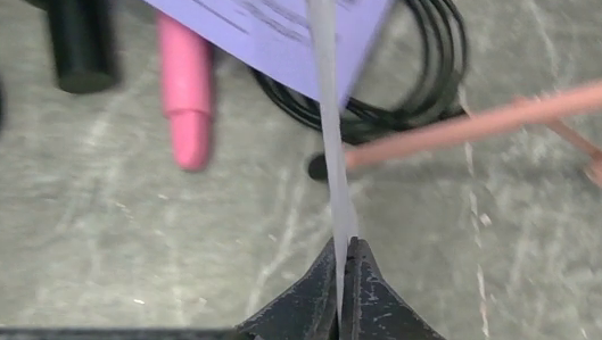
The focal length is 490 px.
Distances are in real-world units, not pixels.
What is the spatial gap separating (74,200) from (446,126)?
0.801 ft

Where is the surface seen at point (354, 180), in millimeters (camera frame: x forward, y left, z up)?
(366, -41, -8)

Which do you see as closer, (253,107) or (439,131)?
(439,131)

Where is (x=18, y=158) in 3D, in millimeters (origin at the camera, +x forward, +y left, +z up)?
(347, 181, 7)

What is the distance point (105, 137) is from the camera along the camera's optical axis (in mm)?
356

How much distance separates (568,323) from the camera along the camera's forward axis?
0.35 metres

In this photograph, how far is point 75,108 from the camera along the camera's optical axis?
360 mm

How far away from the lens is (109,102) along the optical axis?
1.191ft

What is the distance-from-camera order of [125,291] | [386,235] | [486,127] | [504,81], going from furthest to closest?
[504,81], [386,235], [125,291], [486,127]

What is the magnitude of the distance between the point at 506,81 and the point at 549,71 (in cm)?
4.5

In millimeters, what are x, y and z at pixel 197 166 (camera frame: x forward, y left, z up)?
(344, 68, 2)

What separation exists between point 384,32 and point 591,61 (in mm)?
197

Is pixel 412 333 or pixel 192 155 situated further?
pixel 192 155

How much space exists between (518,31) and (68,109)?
0.36 metres

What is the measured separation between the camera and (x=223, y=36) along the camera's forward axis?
13.46 inches

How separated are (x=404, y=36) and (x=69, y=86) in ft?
0.82

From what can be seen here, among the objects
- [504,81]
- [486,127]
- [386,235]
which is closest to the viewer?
[486,127]

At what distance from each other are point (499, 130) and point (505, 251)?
14.3 centimetres

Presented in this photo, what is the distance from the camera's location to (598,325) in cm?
35.4

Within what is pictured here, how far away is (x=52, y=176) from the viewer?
346 mm

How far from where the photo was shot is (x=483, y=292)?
13.88 inches

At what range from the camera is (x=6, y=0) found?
1.231ft

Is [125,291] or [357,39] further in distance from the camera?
[357,39]
